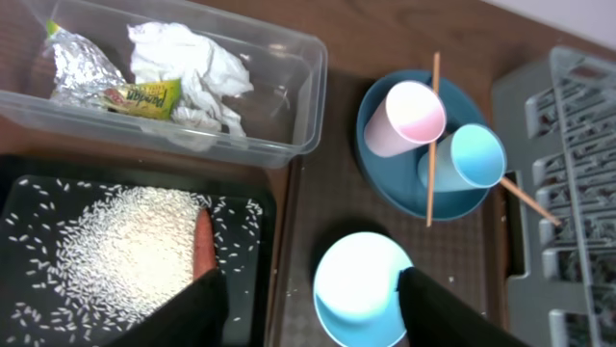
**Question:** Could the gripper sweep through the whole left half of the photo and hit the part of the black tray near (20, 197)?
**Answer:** Yes.

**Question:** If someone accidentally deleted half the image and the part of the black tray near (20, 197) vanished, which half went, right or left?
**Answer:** Left.

